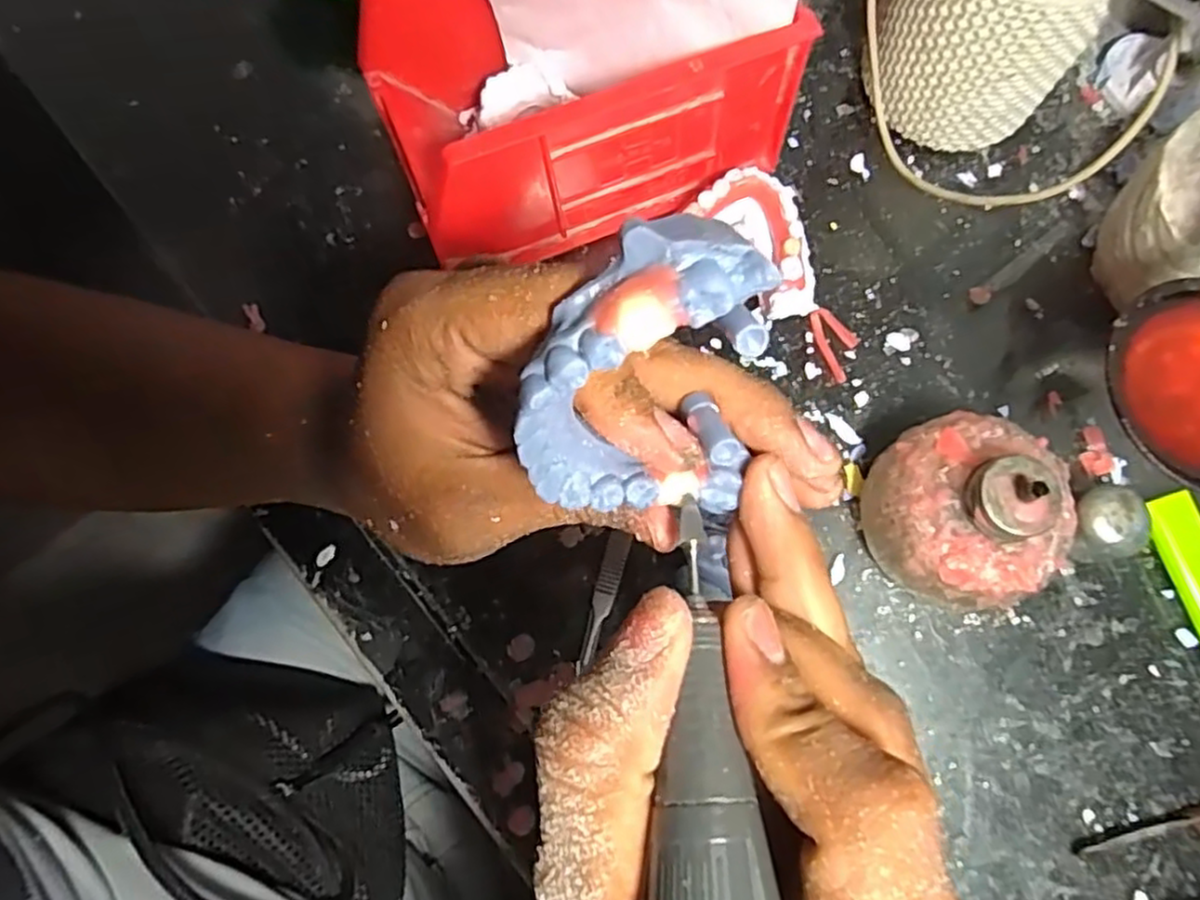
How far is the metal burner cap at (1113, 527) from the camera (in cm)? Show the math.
Edges: (1113, 483), (1113, 561)
Physical span ≈ 3.3 cm
Span in pixels = 561 − 483 = 78 px
Focal length ≈ 720 px
Depth = focal length × physical span / span in pixels = 720 × 3.3 / 78 = 30.5 cm
